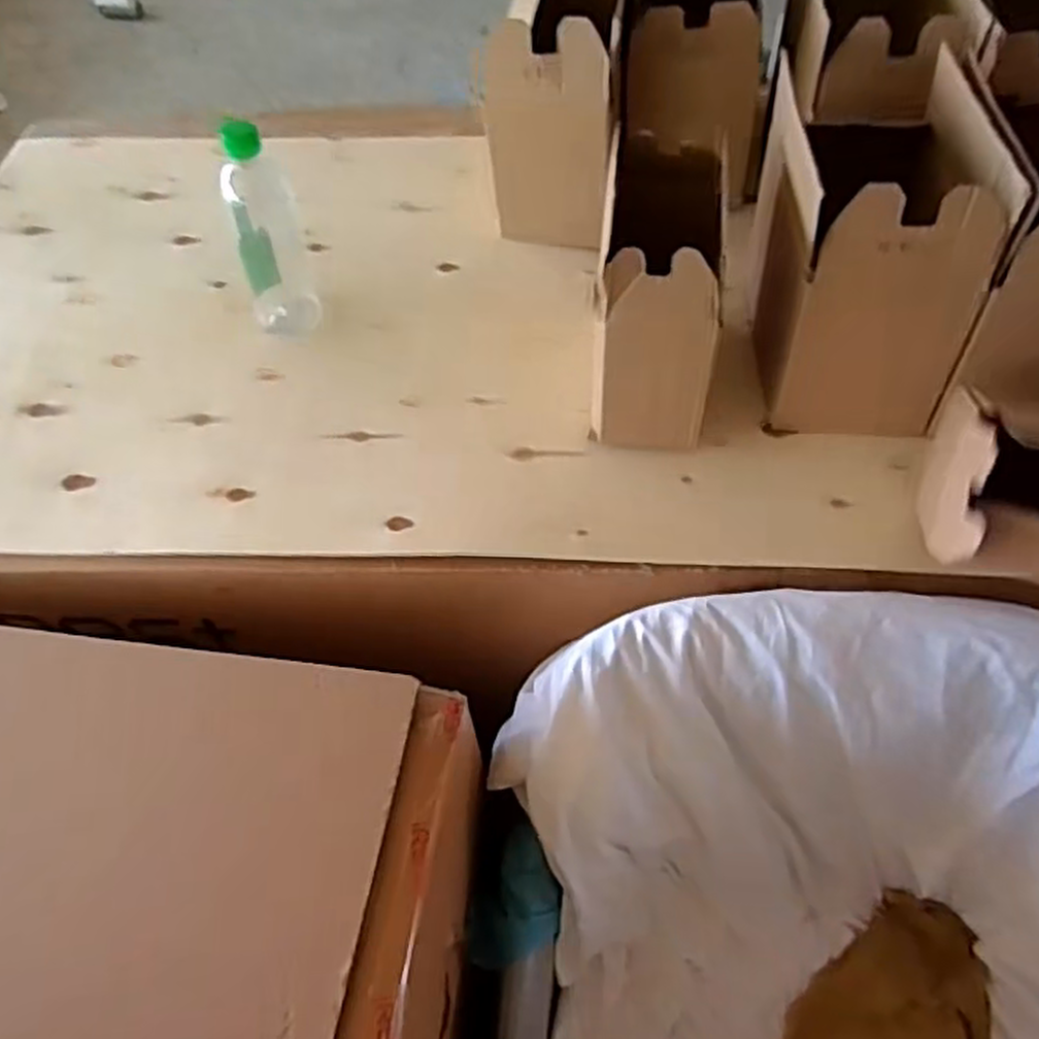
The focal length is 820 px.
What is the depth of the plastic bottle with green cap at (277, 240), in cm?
79.4
